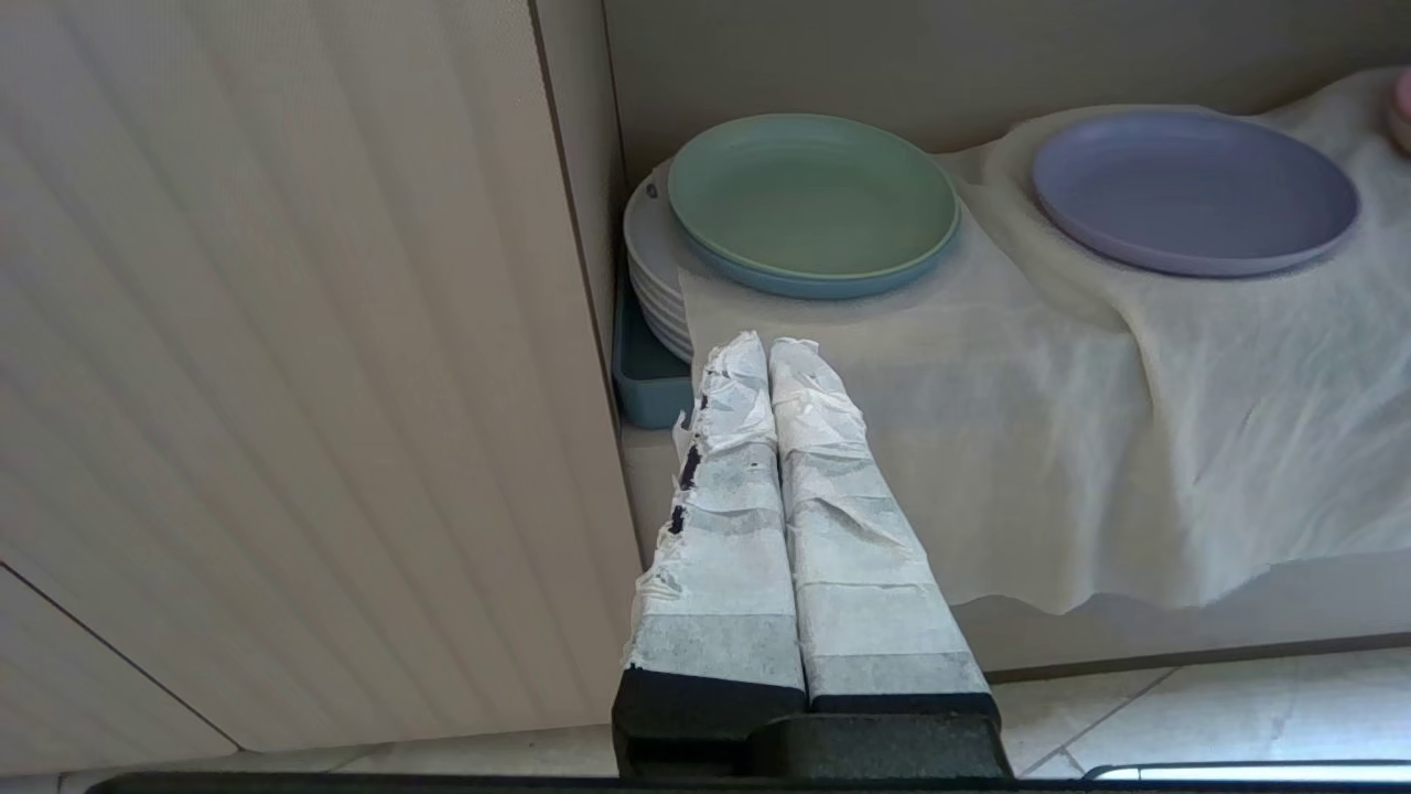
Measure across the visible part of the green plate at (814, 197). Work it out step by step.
Real size ≈ 19.7 cm
Opposite edges: (668, 191), (958, 204)
Apparent size = √((958 − 668)² + (204 − 191)²) = 290 px
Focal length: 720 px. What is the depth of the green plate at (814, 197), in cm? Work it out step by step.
Depth = focal length × real size / apparent size = 720 × 19.7 / 290 = 48.9 cm
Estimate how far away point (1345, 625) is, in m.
0.678
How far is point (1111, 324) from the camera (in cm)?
43.8
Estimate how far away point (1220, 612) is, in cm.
64.8
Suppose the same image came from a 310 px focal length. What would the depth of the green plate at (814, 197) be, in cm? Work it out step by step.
Depth = focal length × real size / apparent size = 310 × 19.7 / 290 = 21.1 cm
